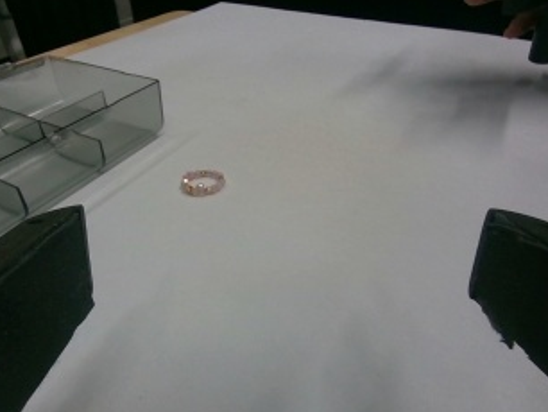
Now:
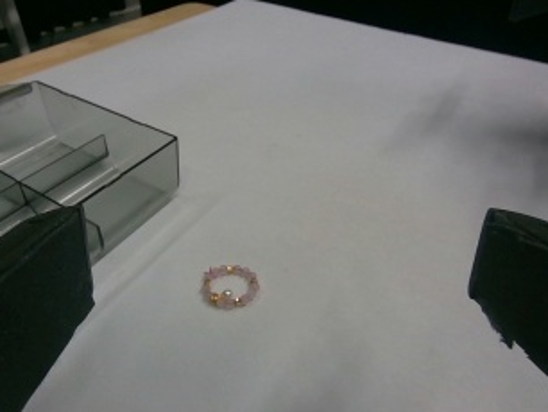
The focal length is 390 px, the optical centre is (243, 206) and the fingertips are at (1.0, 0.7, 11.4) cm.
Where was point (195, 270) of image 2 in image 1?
[175, 176]
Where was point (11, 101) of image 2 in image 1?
[28, 70]
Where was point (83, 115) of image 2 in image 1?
[85, 78]
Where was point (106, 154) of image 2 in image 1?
[105, 106]
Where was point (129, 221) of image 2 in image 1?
[125, 149]
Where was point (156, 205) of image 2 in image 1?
[146, 139]
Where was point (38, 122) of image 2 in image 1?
[50, 90]
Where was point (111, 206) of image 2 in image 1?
[110, 140]
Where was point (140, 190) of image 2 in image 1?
[132, 131]
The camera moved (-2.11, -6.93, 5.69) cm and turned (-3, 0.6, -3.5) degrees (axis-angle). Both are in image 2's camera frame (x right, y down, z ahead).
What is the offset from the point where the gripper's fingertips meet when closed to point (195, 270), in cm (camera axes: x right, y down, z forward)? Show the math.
Same point in image 1: (175, 176)
Lens distortion: small
Without the rotation = (175, 176) rotated by (3, -0.6, 3.5) degrees = (173, 151)
Shift in y = 151 - 270 = -119 px
Pixels from centre = 151 - 206 = -55 px
Depth = (focal length · move down - pixels from centre · move ahead) / shift = (390 · (-6.93) - (-55) · 5.69) / (-119) = (-2702.7 - (-312.95)) / (-119) = -2389.75 / (-119) = 20.1 cm
Right of the camera = (x - centre x) · depth / focal length = (195 - 243) · 20.1 / 390 = -2.5 cm
Down from the camera = (y - centre y) · depth / focal length = (270 - 206) · 20.1 / 390 = 3.3 cm
From the fingertips = (right, down, depth) - fingertips = (-2.5, 3.3, 20.1) - (1.0, 0.7, 11.4) = (-3.5, 2.6, 8.7) cm
Between the fingers? no
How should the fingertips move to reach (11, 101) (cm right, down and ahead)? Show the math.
Same point in image 1: (28, 70)
Lens distortion: small
Without the rotation = (28, 70) rotated by (3, -0.6, 3.5) degrees = (28, 32)
Shift in y = 32 - 101 = -69 px
Pixels from centre = 32 - 206 = -174 px
Depth = (focal length · move down - pixels from centre · move ahead) / shift = (390 · (-6.93) - (-174) · 5.69) / (-69) = (-2702.7 - (-990.06)) / (-69) = -1712.64 / (-69) = 24.8 cm
Right of the camera ≈ -14.9 cm
Down from the camera ≈ -6.8 cm
From the fingertips = (right, down, depth) - fingertips = (-14.9, -6.8, 24.8) - (1.0, 0.7, 11.4) = (-15.9, -7.5, 13.4) cm
Between the fingers? no
